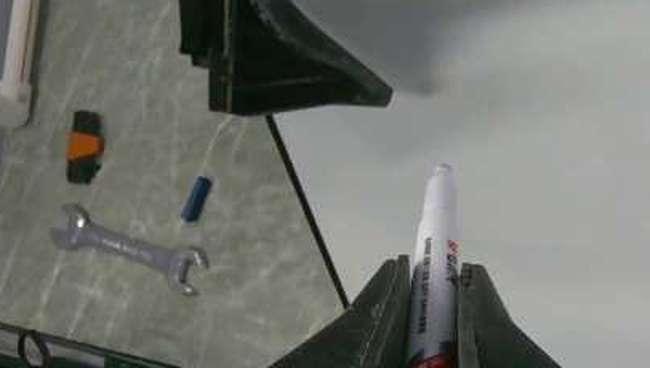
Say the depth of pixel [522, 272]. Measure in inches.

~16.0 in

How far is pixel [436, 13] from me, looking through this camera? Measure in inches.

~14.2 in

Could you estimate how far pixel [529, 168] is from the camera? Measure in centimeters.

~37.4 cm

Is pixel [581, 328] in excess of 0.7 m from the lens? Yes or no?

no

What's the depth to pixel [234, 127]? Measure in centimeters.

~66.0 cm

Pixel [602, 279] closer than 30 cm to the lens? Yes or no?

no

